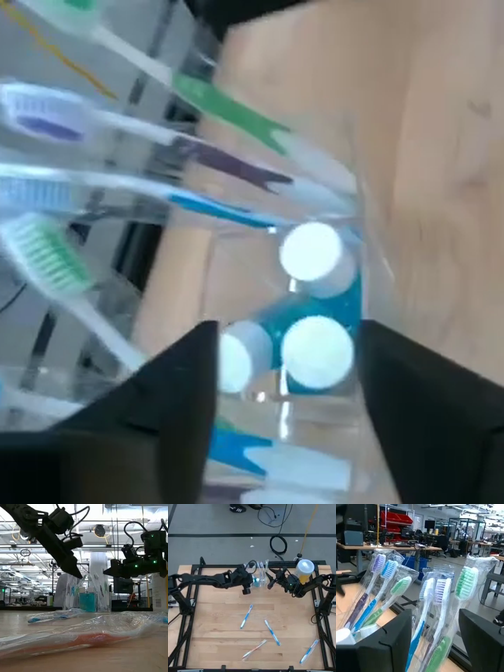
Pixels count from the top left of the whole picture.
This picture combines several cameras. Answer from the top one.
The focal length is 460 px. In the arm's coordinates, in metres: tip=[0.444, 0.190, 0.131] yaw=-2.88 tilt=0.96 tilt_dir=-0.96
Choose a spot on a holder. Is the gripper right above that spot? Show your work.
Holder: at (317, 300)
Going straight down, the gripper lands at: (334, 376)
Error right in the picture ≈ -0.006 m
Error up in the picture ≈ 0.031 m
Picture right, in the arm's axes = (cos(yaw), sin(yaw)) = (cos(-2.88), sin(-2.88)) = (-0.966, -0.259)
Picture up, in the arm's axes = (-sin(yaw), cos(yaw)) = (0.259, -0.966)
Move = error right * picture right + error up * picture up = -0.006 * (-0.966, -0.259) + 0.031 * (0.259, -0.966) = (0.014, -0.028) m
New position = tip + move = (0.444, 0.190) + (0.014, -0.028) = (0.458, 0.162) m
Length of the move = sqrt(0.014^2 + (-0.028)^2) = 0.031 m
Lined up (within 0.02 m)? 0.031 >= 0.02, so no
